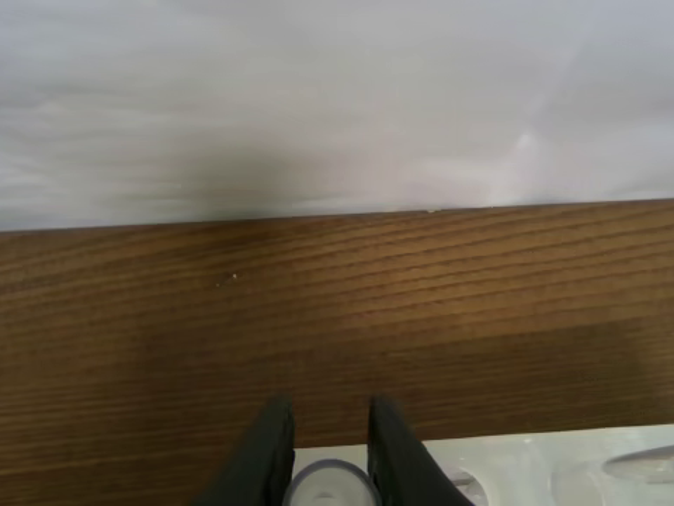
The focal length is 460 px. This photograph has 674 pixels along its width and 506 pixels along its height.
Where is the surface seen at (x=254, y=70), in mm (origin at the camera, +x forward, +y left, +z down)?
(185, 34, -74)

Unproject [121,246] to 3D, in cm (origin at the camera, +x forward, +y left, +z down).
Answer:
(25.1, 12.0, -0.4)

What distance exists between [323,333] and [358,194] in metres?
0.081

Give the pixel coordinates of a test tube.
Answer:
[333, 491]

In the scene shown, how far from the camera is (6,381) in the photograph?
0.208 metres

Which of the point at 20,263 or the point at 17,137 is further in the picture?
the point at 20,263

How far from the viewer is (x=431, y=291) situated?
245mm

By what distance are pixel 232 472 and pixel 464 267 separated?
8.20 inches

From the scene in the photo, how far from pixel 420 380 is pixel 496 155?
12.3cm

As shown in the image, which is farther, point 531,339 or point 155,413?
point 531,339

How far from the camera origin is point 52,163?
219mm

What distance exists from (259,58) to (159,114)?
5.3cm

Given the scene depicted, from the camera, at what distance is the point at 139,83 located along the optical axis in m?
0.185

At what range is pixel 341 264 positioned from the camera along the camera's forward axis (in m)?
0.251

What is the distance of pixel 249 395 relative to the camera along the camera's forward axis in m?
0.210

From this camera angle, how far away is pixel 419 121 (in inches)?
8.50

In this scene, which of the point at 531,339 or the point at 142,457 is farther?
the point at 531,339

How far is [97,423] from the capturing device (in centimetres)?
20.0
